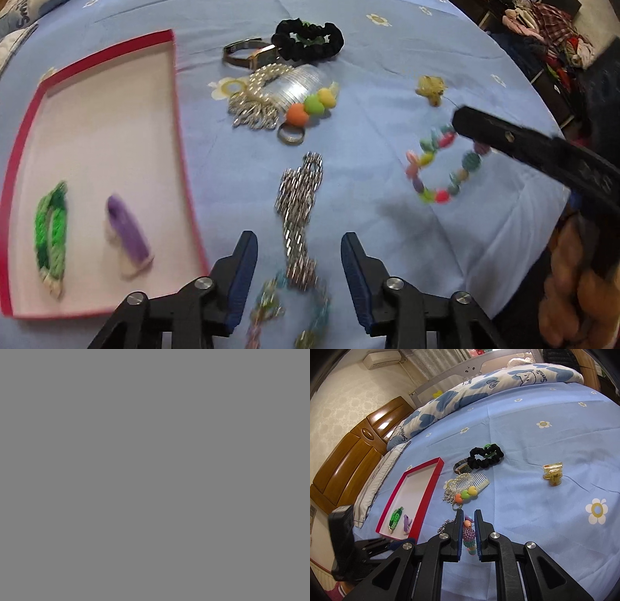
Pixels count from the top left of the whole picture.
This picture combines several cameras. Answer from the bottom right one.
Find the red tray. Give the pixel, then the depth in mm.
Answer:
(421, 488), 365 mm

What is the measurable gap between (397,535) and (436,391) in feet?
5.870

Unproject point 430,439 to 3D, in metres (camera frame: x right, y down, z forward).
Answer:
(-0.222, -0.256, 0.651)

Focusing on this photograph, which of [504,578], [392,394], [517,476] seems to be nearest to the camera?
[504,578]

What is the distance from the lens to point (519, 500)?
7.52 inches

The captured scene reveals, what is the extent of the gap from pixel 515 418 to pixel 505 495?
1.057ft

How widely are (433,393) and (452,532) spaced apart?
1876mm

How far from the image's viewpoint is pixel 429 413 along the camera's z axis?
814 mm

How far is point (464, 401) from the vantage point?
731 millimetres

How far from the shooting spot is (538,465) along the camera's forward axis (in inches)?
8.51

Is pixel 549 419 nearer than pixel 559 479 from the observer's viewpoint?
No

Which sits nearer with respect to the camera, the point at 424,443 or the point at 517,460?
the point at 517,460

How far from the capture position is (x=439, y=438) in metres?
0.578

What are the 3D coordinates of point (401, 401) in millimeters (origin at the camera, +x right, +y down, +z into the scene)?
(-985, -1197, 1265)

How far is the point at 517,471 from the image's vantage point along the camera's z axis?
0.234 m

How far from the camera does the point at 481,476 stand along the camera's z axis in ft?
0.877

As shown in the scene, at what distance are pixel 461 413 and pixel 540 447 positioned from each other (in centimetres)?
63.6

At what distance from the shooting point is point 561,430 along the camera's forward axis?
0.235 m
